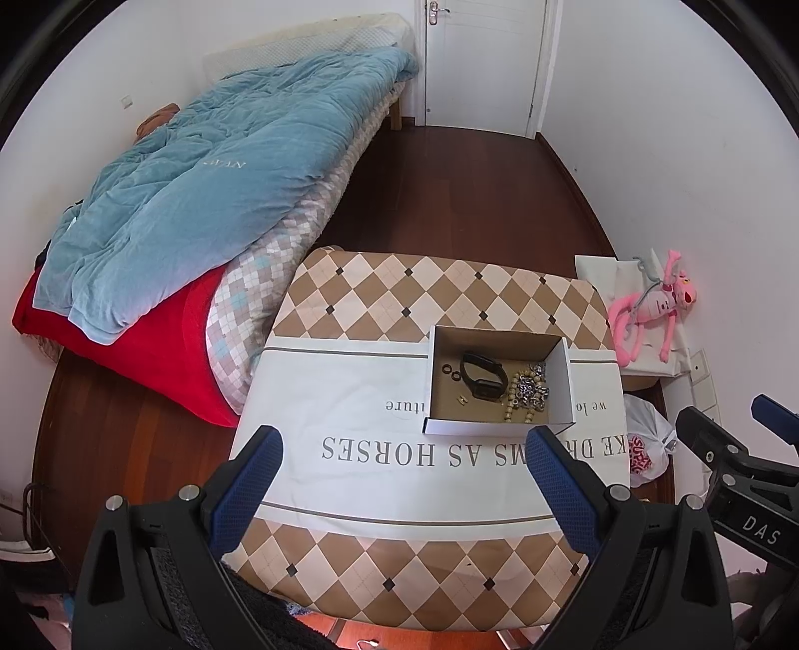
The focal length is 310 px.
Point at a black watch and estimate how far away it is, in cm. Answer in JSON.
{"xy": [484, 389], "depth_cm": 38.2}
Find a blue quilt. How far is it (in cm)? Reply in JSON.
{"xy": [212, 179], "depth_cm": 42.7}
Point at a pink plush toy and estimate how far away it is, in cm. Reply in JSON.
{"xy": [661, 301], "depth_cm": 67.3}
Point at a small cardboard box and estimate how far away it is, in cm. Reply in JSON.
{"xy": [514, 350], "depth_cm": 40.5}
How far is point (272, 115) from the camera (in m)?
0.785
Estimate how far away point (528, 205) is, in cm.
137.9
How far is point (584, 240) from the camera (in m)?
1.257
